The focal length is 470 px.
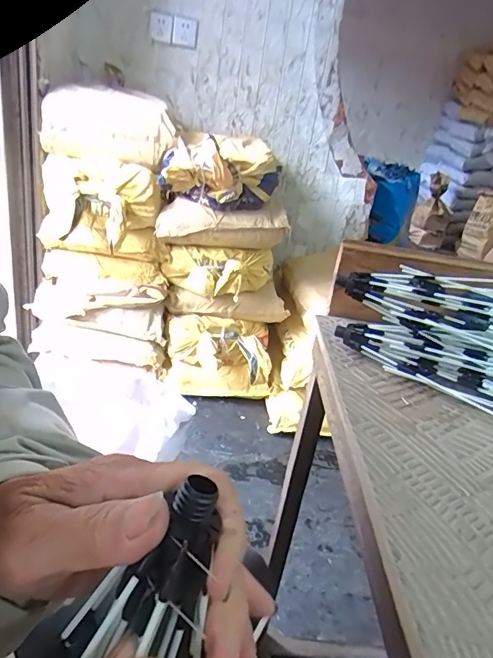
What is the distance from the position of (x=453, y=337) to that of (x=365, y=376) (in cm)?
9.7

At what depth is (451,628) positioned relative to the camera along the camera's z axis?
0.818 feet

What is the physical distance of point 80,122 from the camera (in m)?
1.54

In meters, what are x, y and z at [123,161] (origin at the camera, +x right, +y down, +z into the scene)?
(-0.406, -0.553, 1.570)

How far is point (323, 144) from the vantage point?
2206 mm

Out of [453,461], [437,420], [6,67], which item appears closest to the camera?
[453,461]

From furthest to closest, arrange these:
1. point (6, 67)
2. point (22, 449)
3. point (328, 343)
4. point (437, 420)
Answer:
1. point (6, 67)
2. point (328, 343)
3. point (437, 420)
4. point (22, 449)

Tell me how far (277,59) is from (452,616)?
223.8 cm

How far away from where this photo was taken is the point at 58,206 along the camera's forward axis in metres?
1.59

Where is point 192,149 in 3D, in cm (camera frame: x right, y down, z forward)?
(-17.9, -60.0, 159.0)

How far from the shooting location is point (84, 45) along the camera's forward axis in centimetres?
195.5

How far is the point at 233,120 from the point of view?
2.08 metres

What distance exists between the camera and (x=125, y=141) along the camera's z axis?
61.61 inches

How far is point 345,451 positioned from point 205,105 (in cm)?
198.4

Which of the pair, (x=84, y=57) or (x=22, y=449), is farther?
(x=84, y=57)

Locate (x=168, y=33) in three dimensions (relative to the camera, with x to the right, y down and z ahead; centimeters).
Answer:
(-33.1, -124.5, 200.4)

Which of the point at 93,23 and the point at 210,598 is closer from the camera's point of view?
the point at 210,598

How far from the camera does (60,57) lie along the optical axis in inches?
64.53

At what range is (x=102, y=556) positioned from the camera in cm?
15.5

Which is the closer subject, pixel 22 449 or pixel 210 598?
pixel 210 598

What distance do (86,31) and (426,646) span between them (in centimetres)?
231.2

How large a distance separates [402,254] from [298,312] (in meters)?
1.34

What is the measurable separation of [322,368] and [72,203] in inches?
50.44
